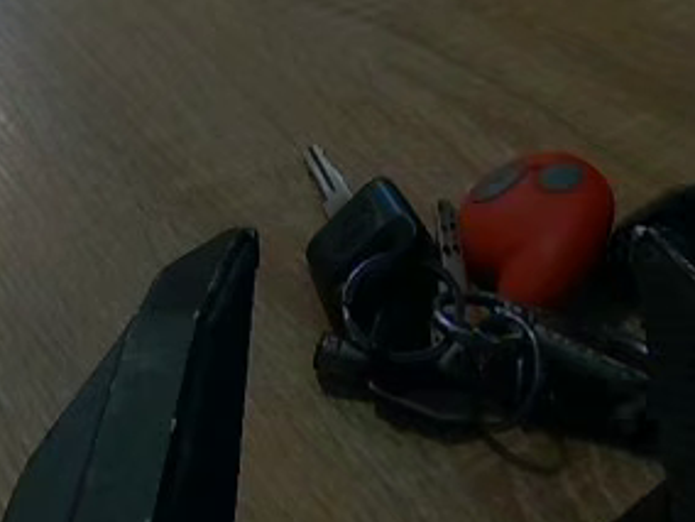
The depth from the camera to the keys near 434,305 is 22.5 cm.
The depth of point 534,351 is 21.5 cm.
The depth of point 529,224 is 24.3 cm.
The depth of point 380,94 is 31.9 cm.
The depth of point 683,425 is 9.6 cm.
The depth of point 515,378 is 21.5 cm.
